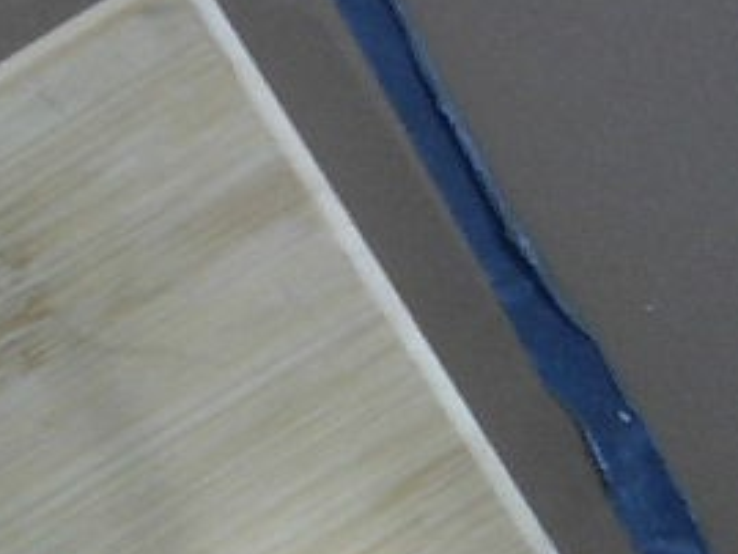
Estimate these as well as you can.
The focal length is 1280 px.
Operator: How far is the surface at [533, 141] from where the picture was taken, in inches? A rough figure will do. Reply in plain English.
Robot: Measured from the camera, the surface at [533, 141] is 7 in away.
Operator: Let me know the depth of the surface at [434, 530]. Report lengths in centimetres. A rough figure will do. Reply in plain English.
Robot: The surface at [434, 530] has a depth from the camera of 17 cm.
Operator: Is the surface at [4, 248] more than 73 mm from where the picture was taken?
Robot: yes
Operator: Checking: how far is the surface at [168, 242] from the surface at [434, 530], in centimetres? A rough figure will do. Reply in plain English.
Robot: The vector from the surface at [168, 242] to the surface at [434, 530] has a length of 5 cm.
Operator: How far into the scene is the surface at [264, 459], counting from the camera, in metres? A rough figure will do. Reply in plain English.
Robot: The range from the camera to the surface at [264, 459] is 0.16 m.
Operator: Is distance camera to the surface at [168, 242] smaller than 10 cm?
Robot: no
